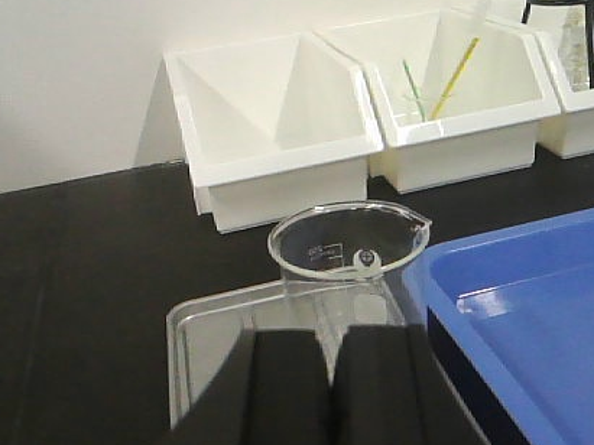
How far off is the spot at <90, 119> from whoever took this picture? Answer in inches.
It's roughly 28.6 inches from the lens.
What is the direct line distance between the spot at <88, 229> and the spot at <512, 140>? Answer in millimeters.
The distance is about 373 millimeters.
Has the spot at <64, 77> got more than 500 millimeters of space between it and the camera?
yes
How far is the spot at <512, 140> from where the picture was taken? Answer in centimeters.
The spot at <512, 140> sits about 60.2 centimeters away.
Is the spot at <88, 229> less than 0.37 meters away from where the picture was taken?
no
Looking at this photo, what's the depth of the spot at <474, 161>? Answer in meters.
0.604 meters.
